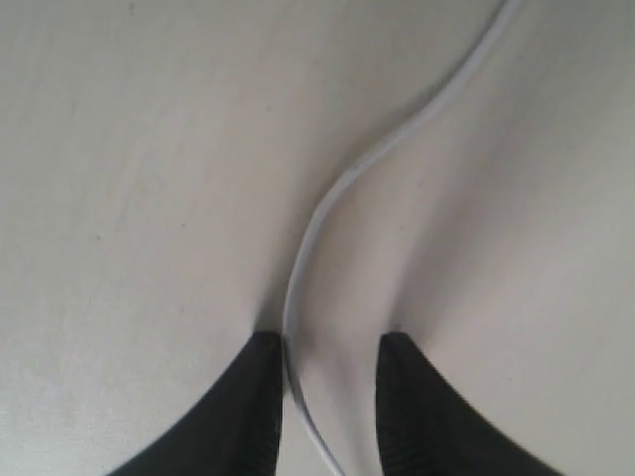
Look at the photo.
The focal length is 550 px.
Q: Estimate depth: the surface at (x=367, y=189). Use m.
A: 0.123 m
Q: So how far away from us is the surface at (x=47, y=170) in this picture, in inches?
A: 4.4 in
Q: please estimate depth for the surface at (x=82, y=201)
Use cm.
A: 11.5 cm
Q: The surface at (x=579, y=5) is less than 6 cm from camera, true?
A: no
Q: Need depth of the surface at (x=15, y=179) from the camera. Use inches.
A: 4.4 in
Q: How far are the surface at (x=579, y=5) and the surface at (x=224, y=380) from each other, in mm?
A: 104 mm
